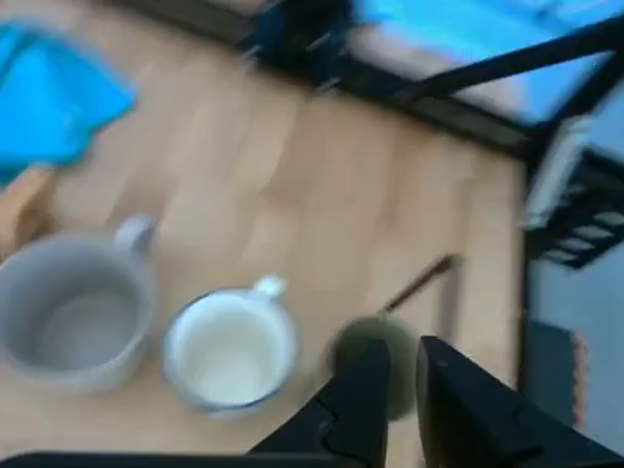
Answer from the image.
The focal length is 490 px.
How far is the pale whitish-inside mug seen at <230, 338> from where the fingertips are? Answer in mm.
264 millimetres

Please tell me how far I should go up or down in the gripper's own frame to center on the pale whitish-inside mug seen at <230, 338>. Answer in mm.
106 millimetres down

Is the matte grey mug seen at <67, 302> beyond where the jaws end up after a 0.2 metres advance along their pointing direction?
Yes

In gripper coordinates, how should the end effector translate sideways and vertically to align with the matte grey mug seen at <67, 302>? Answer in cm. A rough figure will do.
25 centimetres to the left / 10 centimetres down

